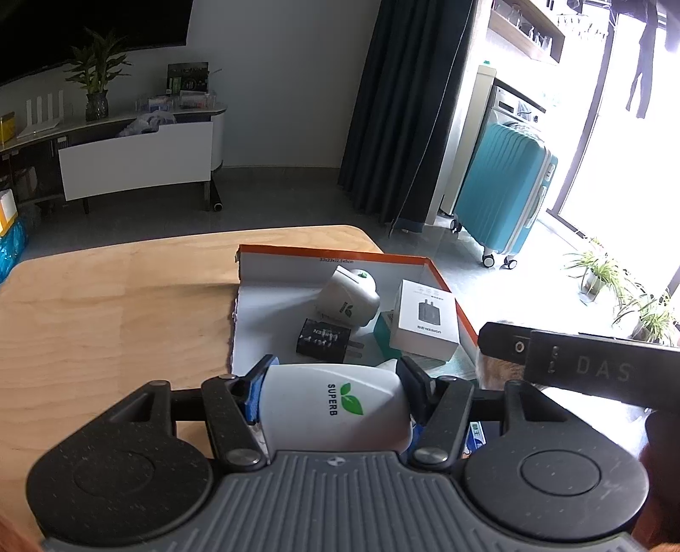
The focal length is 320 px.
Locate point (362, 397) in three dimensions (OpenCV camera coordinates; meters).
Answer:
(0.008, 0.037, 0.107)

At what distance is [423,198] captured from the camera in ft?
4.027

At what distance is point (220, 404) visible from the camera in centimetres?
8.1

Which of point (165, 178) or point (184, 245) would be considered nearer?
point (184, 245)

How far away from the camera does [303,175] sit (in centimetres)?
158.9

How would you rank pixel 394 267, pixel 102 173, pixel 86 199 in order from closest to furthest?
pixel 394 267 < pixel 102 173 < pixel 86 199

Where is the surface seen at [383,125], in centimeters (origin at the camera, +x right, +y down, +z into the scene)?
(18.8, -69.7, 120.2)

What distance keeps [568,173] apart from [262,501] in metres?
2.826

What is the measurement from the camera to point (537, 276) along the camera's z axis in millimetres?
1362

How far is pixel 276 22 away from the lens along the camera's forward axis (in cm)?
100.7

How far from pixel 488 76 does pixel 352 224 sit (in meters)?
1.032

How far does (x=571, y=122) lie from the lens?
1.745 meters

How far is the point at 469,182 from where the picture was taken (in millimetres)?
1370

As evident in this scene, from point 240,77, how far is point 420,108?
2.630ft

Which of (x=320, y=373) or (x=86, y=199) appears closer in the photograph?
(x=320, y=373)

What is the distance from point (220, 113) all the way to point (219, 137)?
0.099 meters

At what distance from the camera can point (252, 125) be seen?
1.326 m

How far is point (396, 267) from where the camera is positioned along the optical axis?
36.5 cm

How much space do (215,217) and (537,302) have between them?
4.519ft

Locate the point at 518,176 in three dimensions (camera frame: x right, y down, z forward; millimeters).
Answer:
(711, -455, 1051)

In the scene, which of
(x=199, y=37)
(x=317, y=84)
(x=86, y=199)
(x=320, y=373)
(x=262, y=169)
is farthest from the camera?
(x=262, y=169)

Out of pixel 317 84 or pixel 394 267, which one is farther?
pixel 317 84

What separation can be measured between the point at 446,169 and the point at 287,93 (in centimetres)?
81.4
